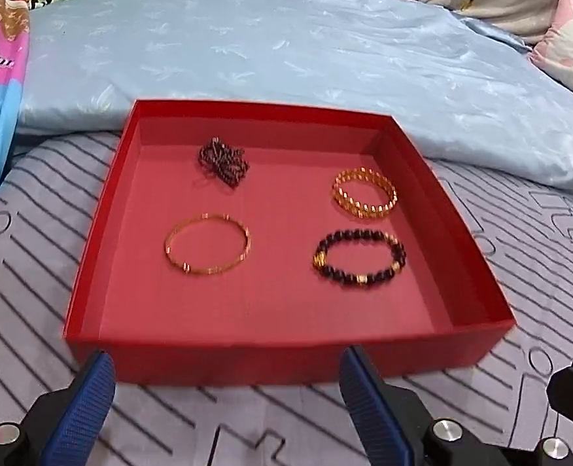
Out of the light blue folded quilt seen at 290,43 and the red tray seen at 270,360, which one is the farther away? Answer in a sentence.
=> Of the light blue folded quilt seen at 290,43 and the red tray seen at 270,360, the more distant from the viewpoint is the light blue folded quilt.
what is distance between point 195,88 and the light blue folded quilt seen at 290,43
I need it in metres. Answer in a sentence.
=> A string stretched from point 195,88 to the light blue folded quilt seen at 290,43 would measure 0.219 metres.
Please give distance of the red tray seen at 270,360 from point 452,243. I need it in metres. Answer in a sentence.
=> The Euclidean distance from the red tray seen at 270,360 to point 452,243 measures 0.165 metres.
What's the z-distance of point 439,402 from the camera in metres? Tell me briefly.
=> The camera is separated from point 439,402 by 0.215 metres.
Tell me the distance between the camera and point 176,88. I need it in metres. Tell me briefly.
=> The camera's distance to point 176,88 comes out to 0.369 metres.
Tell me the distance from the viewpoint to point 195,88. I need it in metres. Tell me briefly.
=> The scene depth at point 195,88 is 0.372 metres.
